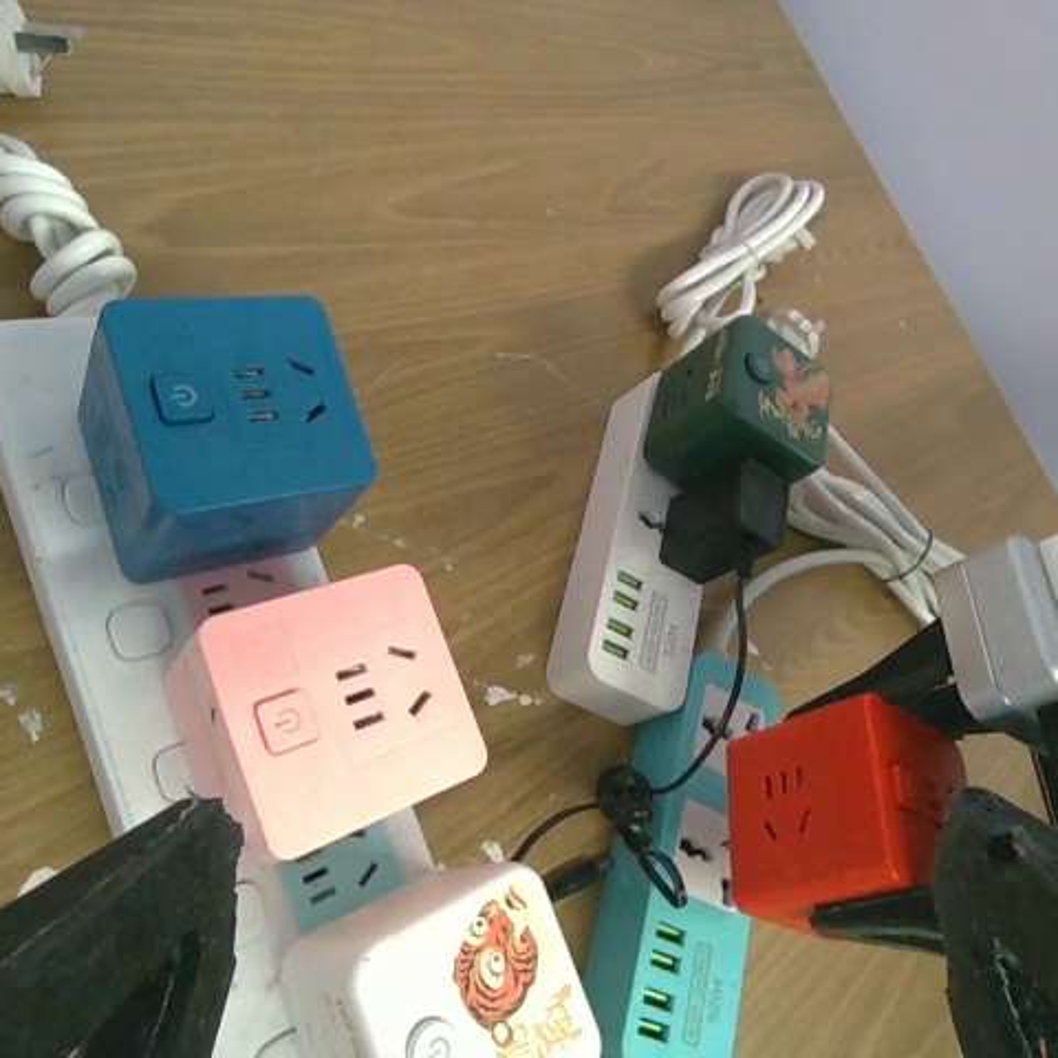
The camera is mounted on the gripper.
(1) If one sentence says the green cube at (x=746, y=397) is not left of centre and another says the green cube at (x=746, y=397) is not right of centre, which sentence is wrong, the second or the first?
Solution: the second
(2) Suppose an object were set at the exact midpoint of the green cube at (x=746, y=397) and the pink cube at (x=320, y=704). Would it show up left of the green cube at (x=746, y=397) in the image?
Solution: yes
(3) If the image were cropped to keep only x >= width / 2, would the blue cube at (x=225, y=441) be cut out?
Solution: yes
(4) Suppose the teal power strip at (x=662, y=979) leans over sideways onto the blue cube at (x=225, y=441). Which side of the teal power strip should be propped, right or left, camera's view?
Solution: left
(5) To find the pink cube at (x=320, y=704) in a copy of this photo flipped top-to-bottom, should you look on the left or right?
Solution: left
